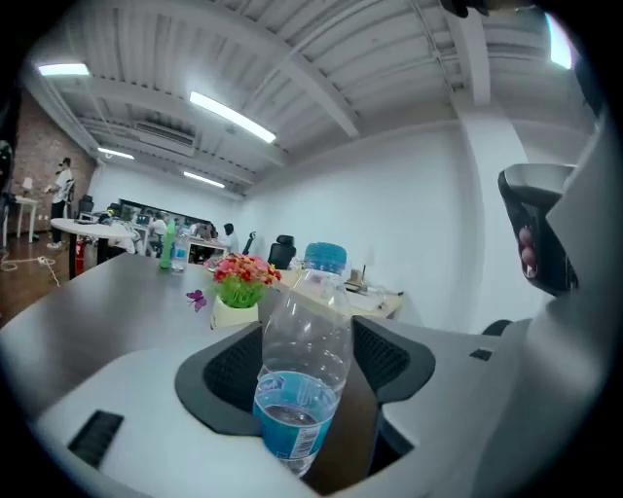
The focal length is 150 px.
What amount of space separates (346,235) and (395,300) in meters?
1.071

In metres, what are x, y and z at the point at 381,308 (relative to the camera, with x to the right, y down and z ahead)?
(0.385, 0.332, 0.719)

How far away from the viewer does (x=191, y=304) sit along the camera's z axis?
365 mm

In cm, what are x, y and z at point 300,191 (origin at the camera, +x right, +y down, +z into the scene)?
(-18.9, -109.6, 272.6)

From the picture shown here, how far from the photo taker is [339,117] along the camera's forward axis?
5.062 ft

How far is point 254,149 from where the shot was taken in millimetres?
2573

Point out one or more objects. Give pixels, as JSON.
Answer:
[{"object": "bottle", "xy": [304, 332]}]

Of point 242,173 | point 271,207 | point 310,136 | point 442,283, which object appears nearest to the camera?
point 442,283

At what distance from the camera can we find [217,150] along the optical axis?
2.932 metres

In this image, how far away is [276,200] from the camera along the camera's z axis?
3.252 m

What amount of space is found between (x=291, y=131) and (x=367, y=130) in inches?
55.99

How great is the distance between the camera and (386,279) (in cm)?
148.0

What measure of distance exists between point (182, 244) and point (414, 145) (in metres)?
2.440

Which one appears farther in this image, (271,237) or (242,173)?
(242,173)

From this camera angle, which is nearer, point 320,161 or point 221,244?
point 320,161

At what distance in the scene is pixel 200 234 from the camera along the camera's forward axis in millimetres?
2957

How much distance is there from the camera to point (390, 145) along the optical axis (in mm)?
1587

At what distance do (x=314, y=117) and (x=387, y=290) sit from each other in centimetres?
271.2
